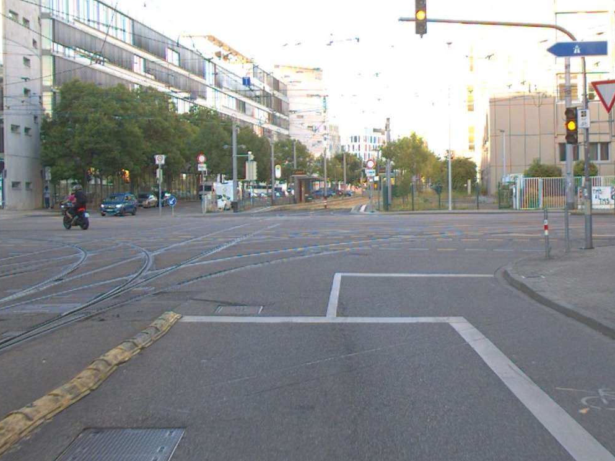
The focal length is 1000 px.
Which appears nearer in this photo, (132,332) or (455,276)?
(132,332)

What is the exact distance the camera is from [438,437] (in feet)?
20.9

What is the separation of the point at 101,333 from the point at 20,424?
15.6 ft

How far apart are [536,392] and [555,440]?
1.49 metres

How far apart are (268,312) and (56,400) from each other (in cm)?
596

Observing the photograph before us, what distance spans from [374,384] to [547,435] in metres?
2.08

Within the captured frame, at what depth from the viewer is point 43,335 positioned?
37.0 feet

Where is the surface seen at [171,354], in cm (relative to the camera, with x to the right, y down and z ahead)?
(-129, 112, 974)

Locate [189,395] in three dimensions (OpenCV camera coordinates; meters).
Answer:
(-0.90, 1.21, 7.91)

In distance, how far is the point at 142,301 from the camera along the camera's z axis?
14.4 m

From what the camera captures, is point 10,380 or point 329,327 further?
point 329,327

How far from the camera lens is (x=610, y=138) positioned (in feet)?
254

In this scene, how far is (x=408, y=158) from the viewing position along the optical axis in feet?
233

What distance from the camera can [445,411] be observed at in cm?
717

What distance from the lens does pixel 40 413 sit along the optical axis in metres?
6.88

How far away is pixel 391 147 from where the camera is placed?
69.8 m

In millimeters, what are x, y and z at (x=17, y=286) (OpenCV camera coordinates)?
(-4903, 900, 17580)

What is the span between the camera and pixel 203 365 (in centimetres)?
920

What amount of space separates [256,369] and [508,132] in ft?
237

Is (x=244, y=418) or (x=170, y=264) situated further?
(x=170, y=264)

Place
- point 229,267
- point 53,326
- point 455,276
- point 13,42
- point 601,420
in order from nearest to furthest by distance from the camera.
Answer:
point 601,420
point 53,326
point 455,276
point 229,267
point 13,42

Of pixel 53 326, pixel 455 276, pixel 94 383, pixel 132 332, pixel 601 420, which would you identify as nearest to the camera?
pixel 601 420

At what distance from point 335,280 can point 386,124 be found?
194ft
